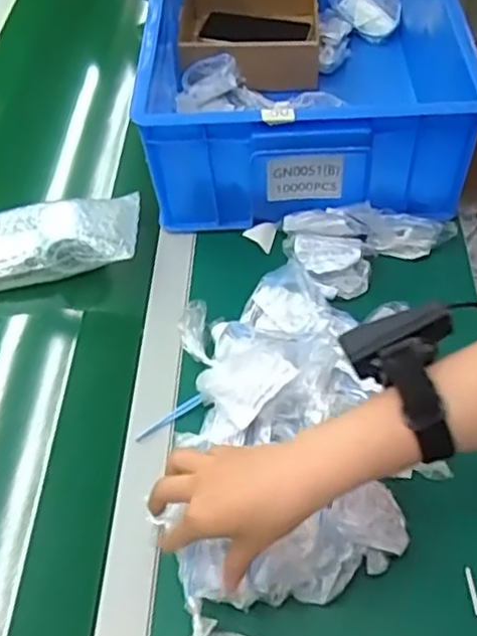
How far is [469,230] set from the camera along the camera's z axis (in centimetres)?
149.0

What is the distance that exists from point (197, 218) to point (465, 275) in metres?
0.30

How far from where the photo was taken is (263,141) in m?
0.63

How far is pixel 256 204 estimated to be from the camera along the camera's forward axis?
2.361 feet

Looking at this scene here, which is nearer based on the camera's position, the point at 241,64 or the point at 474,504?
the point at 474,504

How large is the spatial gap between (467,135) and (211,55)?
35.6 cm

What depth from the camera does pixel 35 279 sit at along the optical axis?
71.1cm

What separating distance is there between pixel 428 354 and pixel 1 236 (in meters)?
0.48

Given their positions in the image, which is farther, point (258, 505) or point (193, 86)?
point (193, 86)

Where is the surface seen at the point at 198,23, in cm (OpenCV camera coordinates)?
(-6.1, -44.7, 98.1)

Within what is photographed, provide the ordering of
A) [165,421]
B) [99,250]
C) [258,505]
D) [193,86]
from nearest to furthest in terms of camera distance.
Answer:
[258,505] < [165,421] < [99,250] < [193,86]

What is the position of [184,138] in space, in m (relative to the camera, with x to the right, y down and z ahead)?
(-0.052, -0.174, 0.633)

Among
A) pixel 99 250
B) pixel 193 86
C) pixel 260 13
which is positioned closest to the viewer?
pixel 99 250

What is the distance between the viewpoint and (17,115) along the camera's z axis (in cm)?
146.9

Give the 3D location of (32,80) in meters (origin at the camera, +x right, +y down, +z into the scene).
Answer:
(-0.453, -0.524, 1.440)

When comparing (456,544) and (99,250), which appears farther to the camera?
(99,250)

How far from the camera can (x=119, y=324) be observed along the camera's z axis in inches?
29.63

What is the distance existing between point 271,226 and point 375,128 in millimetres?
168

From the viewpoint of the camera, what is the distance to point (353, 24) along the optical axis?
3.041ft

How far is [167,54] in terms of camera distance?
31.41 inches

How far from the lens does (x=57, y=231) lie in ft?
2.26

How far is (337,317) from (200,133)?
0.22 m

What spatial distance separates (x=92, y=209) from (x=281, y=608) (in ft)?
1.39
